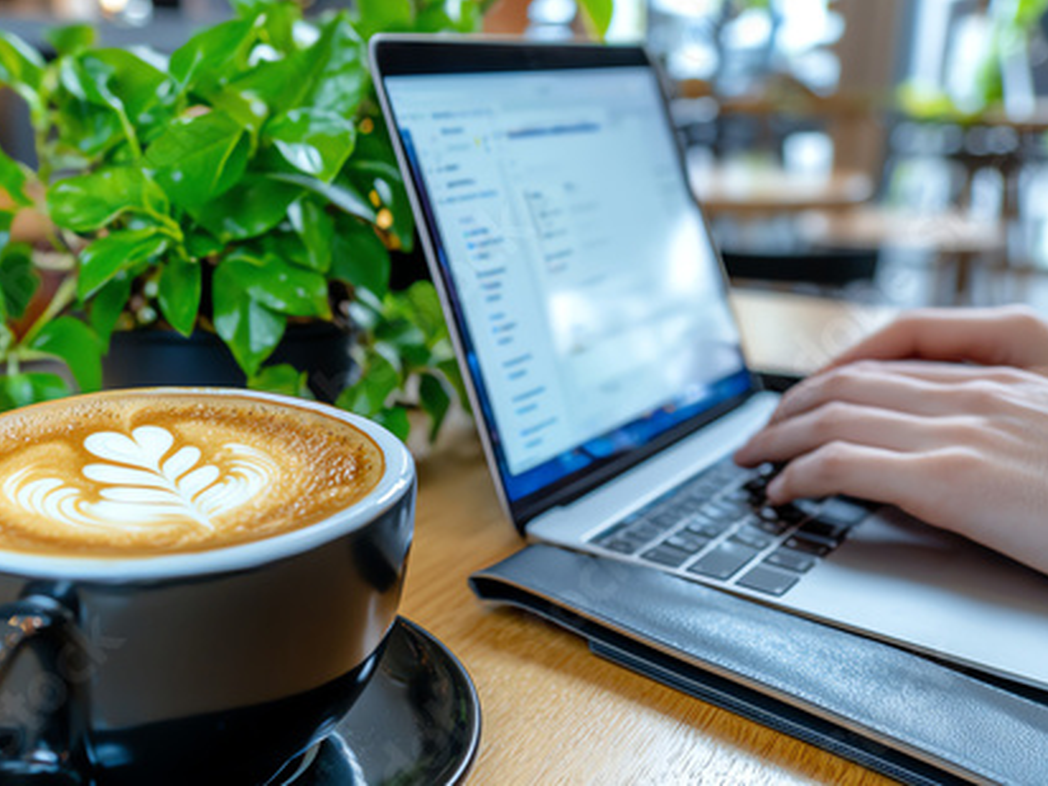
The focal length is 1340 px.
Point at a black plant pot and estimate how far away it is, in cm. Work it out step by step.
Location: (220, 365)
Edges: (105, 359), (349, 357)
Span in the image = sqrt((349 - 105)^2 + (359 - 357)^2) = 244 px
True span ≈ 10.2 cm
Depth = focal length * true span / span in the image = 1340 * 10.2 / 244 = 56.0 cm
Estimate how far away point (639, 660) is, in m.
0.45
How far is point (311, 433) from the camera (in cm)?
41.2
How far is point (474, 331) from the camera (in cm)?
52.0
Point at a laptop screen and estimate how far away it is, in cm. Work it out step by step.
Location: (568, 260)
Edges: (502, 72), (634, 448)
Span in the image = sqrt((634 - 502)^2 + (448 - 72)^2) = 398 px
True span ≈ 17.4 cm
Depth = focal length * true span / span in the image = 1340 * 17.4 / 398 = 58.6 cm
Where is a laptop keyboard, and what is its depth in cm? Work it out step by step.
Location: (736, 530)
Edges: (601, 532), (858, 522)
Span in the image = sqrt((858 - 601)^2 + (532 - 522)^2) = 257 px
True span ≈ 10.0 cm
Depth = focal length * true span / span in the image = 1340 * 10.0 / 257 = 52.1 cm
